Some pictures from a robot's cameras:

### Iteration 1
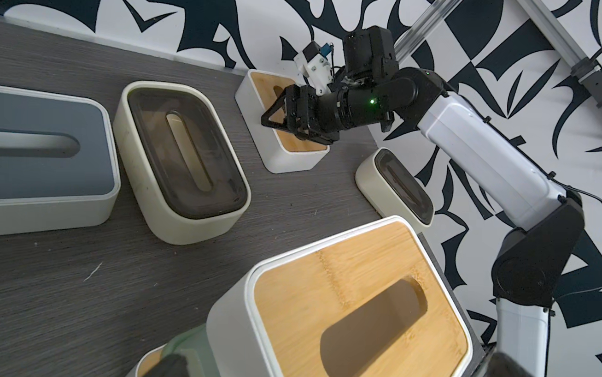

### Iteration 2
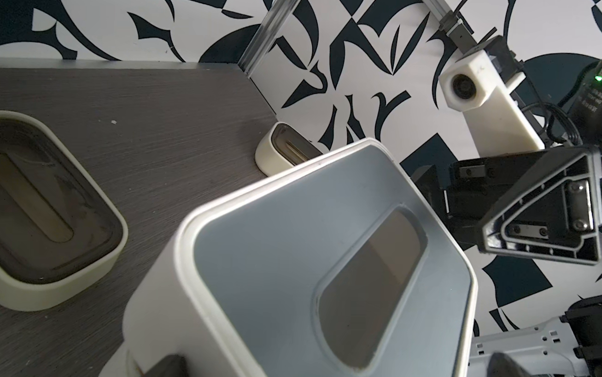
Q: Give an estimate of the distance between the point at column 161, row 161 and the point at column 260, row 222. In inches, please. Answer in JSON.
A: {"answer_in": 19.8}
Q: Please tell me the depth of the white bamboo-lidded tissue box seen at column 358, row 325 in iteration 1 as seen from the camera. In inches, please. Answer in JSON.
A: {"answer_in": 7.4}
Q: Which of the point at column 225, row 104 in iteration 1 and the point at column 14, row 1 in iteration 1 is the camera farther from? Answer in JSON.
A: {"answer": "point at column 225, row 104 in iteration 1"}
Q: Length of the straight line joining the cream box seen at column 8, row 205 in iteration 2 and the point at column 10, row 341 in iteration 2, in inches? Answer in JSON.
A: {"answer_in": 5.0}
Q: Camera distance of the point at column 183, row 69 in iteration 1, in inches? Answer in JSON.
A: {"answer_in": 22.8}
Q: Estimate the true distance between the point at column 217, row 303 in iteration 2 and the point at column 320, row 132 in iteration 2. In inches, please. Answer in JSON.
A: {"answer_in": 32.3}
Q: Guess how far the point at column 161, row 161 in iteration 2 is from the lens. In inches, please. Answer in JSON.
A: {"answer_in": 22.2}
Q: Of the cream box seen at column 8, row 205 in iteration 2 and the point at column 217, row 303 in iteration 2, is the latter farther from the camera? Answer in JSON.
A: {"answer": false}
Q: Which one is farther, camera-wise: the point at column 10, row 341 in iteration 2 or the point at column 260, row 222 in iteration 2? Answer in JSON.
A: {"answer": "point at column 10, row 341 in iteration 2"}
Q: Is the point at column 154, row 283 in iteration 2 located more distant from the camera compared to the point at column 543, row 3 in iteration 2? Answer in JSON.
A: {"answer": false}
